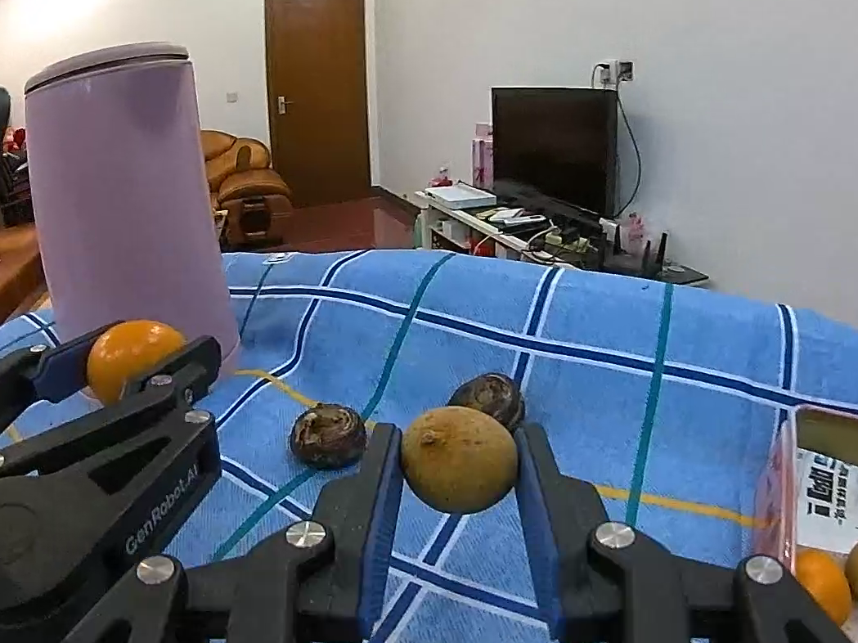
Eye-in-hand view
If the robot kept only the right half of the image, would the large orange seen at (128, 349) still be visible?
no
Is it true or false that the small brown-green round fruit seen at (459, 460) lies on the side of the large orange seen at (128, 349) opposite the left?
true
